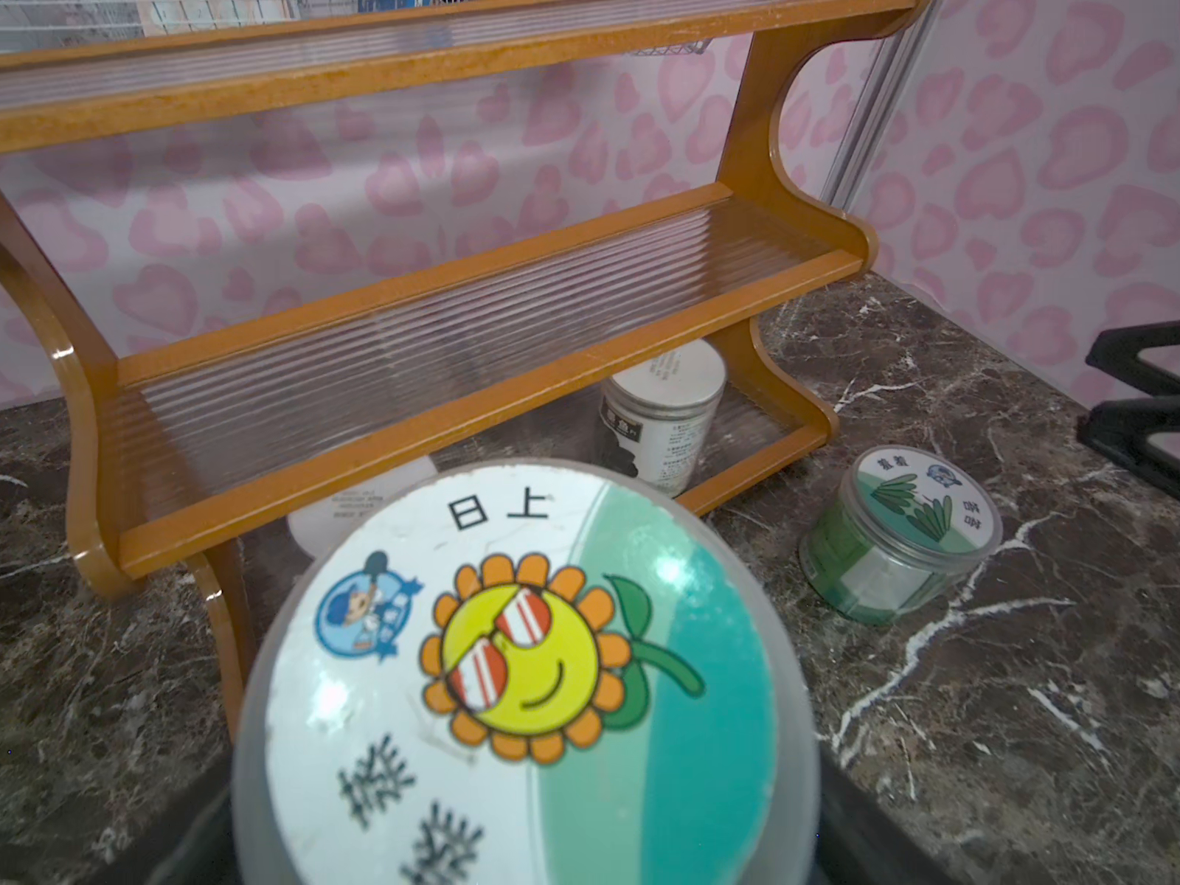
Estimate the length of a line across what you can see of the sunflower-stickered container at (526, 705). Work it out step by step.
Real span ≈ 7.9 cm
Edges: (254, 672), (799, 672)
Span in pixels = 799 - 254 = 545 px
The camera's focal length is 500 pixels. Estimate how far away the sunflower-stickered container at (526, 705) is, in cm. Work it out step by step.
Distance from the camera = focal length · real span / span in pixels = 500 · 7.9 / 545 = 7.2 cm
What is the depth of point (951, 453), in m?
0.446
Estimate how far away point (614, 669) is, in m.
0.071
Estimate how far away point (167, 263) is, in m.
0.475
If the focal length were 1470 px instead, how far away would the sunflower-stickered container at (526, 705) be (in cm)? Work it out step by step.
Distance from the camera = focal length · real span / span in pixels = 1470 · 7.9 / 545 = 21.3 cm
